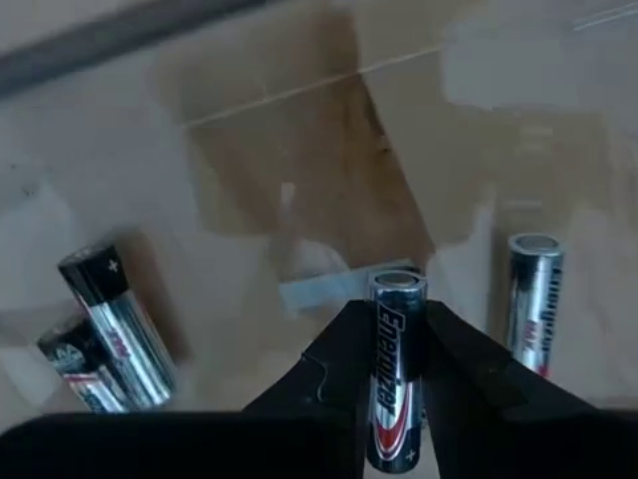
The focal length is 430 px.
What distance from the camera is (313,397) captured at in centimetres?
6.0

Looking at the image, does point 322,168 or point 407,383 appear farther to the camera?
point 322,168

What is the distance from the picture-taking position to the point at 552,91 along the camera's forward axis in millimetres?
98

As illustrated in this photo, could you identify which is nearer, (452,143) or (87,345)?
(452,143)

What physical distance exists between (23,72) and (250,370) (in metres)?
0.103

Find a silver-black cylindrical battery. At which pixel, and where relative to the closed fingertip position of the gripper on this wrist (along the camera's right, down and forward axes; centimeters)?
(394, 386), offset (-0.3, 1.2, -1.6)

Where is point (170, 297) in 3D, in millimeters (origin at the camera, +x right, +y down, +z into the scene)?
(-44, 17, 134)

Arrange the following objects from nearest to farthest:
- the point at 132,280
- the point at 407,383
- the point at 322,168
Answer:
the point at 407,383 < the point at 322,168 < the point at 132,280

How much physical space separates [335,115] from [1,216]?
10.3 cm

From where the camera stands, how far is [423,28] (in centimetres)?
9.8

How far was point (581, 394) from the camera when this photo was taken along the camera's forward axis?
12.9 cm

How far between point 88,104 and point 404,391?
106 millimetres

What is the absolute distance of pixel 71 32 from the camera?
110mm

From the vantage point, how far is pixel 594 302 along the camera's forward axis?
0.117m

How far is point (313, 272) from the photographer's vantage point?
0.410ft

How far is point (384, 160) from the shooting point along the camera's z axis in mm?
110

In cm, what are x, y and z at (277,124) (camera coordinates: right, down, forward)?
(-1.0, -2.9, 11.1)

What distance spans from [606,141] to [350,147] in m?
0.063
